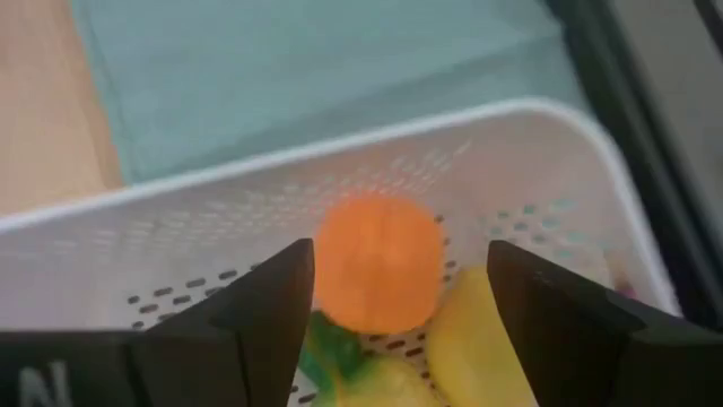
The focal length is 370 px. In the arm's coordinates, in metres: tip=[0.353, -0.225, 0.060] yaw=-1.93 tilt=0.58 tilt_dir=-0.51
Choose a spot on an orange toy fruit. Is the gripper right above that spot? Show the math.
Orange toy fruit: pixel (377, 244)
Where the gripper would land: (384, 265)
Offset right in the image: about -0.003 m
Offset up in the image: about 0.007 m
Image right, in the arm's axes = (cos(yaw), sin(yaw)) = (cos(-1.93), sin(-1.93)) = (-0.352, -0.936)
Image up, in the arm's axes = (-sin(yaw), cos(yaw)) = (0.936, -0.352)
Move = offset right * image right + offset up * image up = -0.003 * (-0.352, -0.936) + 0.007 * (0.936, -0.352) = (0.008, 0.000) m
New position = tip + move = (0.353, -0.225) + (0.008, 0.000) = (0.361, -0.225) m
Length of the move = sqrt(0.008^2 + 0.000^2) = 0.008 m
Lined up (within 0.02 m)? 0.008 < 0.02, so yes
